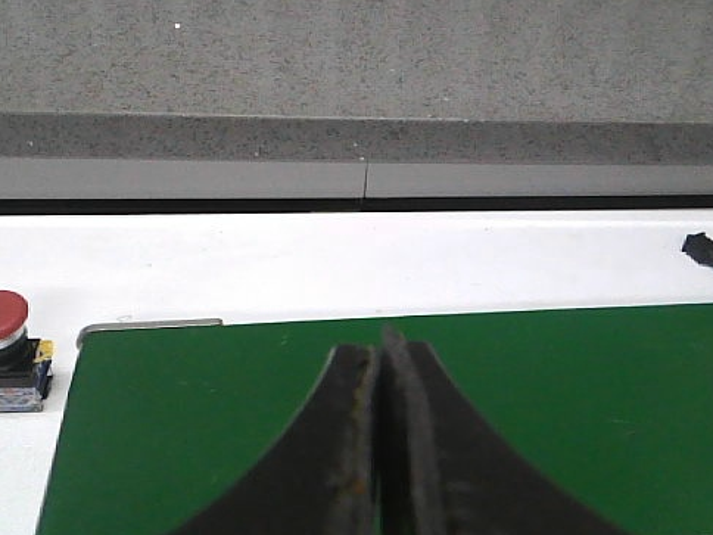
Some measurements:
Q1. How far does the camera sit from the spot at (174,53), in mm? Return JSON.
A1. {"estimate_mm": 607}

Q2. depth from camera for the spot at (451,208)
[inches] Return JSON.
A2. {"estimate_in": 24.9}

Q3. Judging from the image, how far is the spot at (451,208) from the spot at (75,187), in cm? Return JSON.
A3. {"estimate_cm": 31.3}

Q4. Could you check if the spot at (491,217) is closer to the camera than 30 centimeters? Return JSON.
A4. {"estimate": false}

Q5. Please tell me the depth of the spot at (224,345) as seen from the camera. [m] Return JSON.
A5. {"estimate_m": 0.417}

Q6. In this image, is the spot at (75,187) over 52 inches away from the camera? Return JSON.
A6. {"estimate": false}

